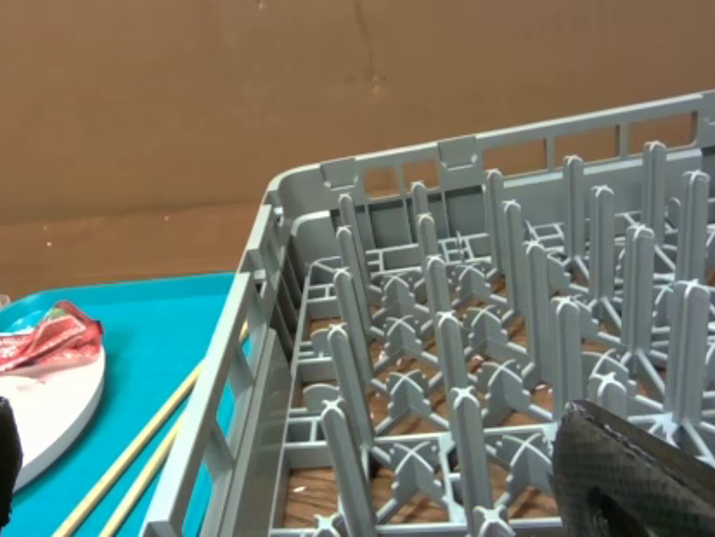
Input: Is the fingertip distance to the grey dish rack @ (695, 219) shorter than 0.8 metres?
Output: yes
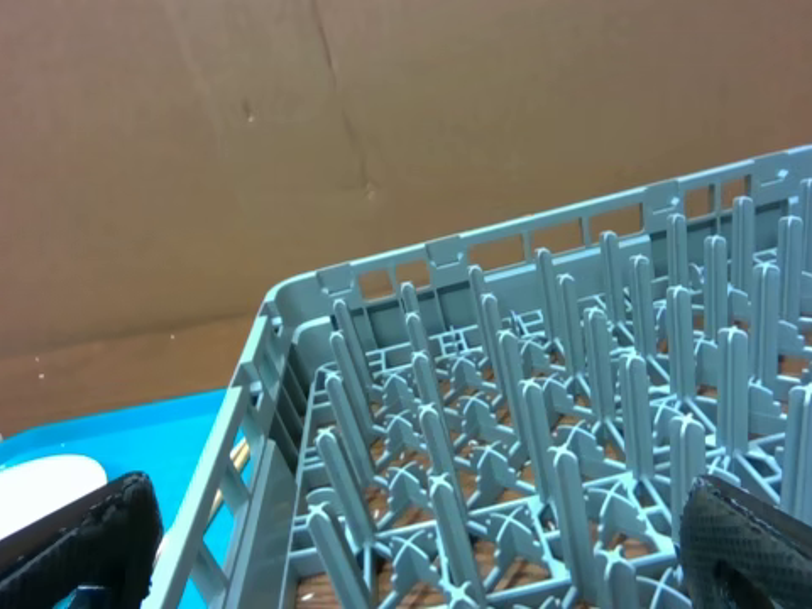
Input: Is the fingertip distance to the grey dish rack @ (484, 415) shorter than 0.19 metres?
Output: no
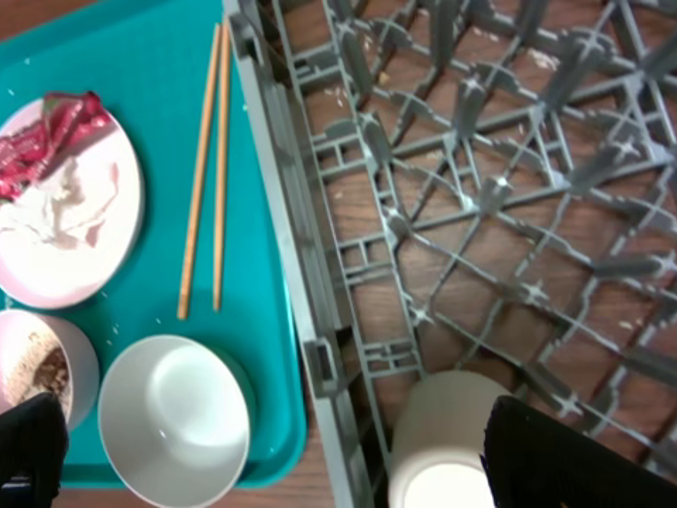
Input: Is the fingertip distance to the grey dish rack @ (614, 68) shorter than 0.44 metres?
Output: yes
